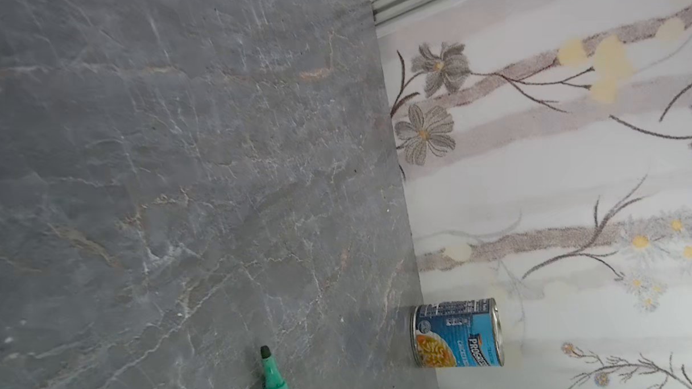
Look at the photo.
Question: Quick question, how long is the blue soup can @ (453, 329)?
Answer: 115 millimetres

